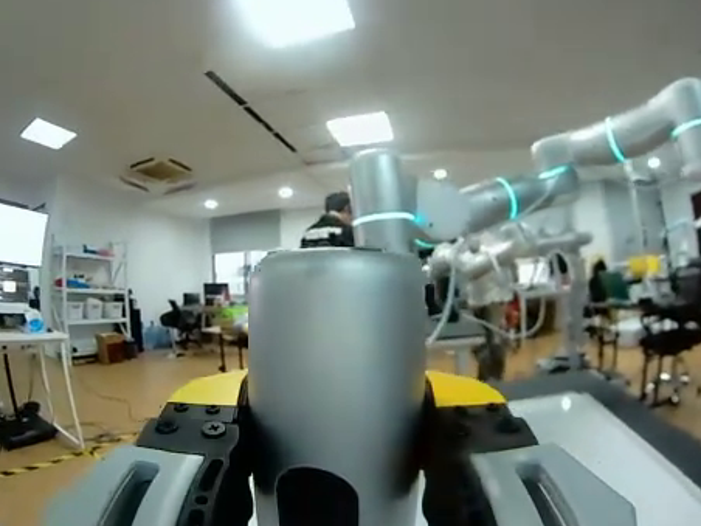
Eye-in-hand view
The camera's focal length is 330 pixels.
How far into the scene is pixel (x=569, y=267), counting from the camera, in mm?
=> 1830 mm, roughly.
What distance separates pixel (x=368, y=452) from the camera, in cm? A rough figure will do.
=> It's about 7 cm away.
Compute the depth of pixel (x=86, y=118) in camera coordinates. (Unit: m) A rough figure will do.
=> Estimated at 2.19 m.
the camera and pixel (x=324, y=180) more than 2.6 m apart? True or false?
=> True.
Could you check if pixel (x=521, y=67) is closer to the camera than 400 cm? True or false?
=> True.
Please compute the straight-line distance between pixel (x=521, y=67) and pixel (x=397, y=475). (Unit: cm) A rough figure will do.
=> Somewhere around 299 cm.
